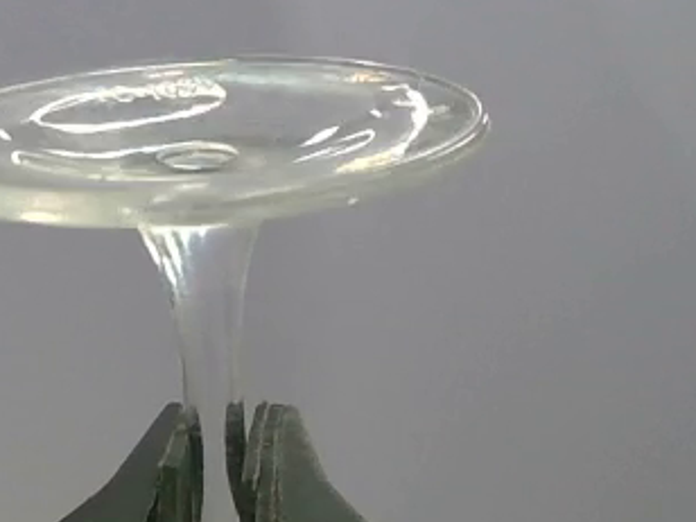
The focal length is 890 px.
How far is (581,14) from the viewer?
2.420 feet

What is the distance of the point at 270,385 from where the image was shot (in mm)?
824

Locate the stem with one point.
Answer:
[213, 371]

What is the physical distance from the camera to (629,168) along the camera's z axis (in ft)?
2.48

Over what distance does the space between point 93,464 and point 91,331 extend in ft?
0.46

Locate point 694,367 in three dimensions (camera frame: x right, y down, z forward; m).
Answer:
(0.294, 0.092, 0.776)

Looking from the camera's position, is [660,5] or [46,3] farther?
[46,3]

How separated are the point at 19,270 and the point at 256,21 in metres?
0.34

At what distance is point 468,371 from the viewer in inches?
31.43

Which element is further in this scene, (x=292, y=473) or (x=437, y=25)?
(x=437, y=25)

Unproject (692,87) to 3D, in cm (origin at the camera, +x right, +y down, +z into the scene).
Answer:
(27.3, -13.7, 73.7)

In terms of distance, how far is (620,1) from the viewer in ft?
2.40

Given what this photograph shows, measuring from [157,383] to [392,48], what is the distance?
390 millimetres

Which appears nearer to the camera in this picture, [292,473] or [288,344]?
[292,473]

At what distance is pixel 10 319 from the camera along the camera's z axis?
0.87 metres

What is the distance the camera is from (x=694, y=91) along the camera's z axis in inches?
29.05

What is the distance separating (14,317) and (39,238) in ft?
0.28

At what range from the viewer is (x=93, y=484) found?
88.8 centimetres
